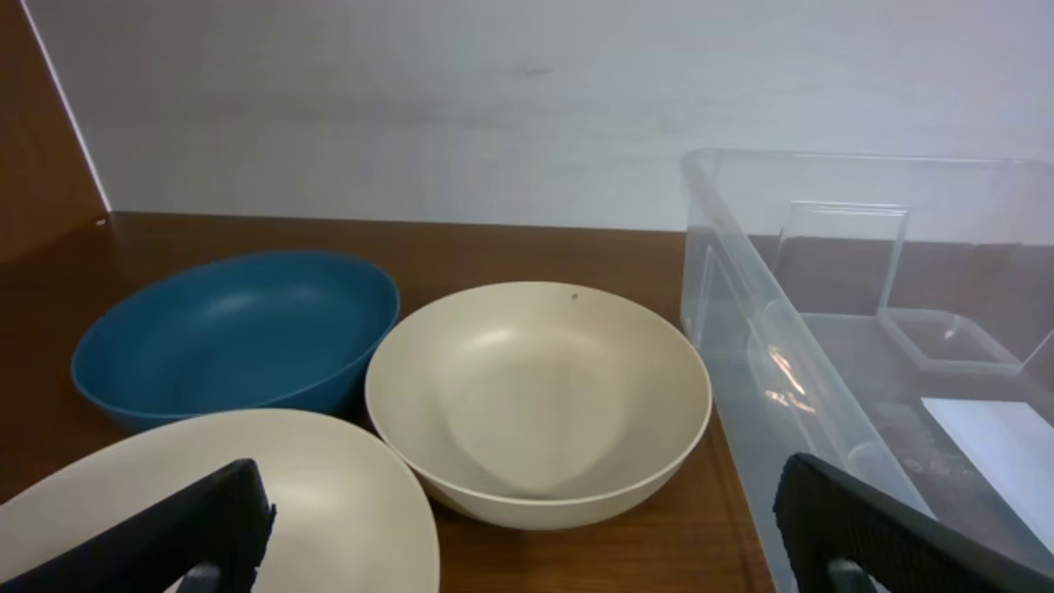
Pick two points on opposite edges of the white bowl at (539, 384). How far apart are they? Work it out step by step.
True size ≈ 18.4 cm
Edge pixels: (368, 405), (710, 405)
Size in pixels = 710 − 368 = 342 px
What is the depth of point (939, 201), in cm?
36.6
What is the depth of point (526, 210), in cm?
61.9
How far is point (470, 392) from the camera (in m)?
0.367
